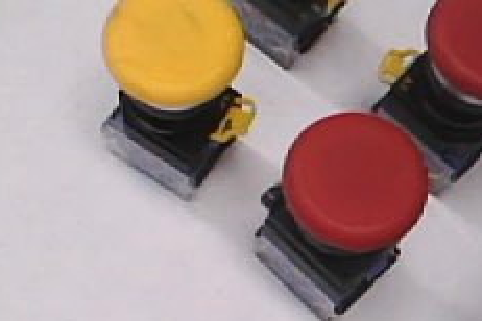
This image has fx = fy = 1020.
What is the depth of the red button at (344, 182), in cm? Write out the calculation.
True size ≈ 3.7 cm
Endpoints: (282, 182), (426, 182)
Size in the image = 426 - 282 = 144 px
Depth = focal length * true size / size in the image = 1020 * 3.7 / 144 = 26.2 cm
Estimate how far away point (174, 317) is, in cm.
31.8
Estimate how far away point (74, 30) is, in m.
0.35
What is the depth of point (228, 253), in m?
0.33
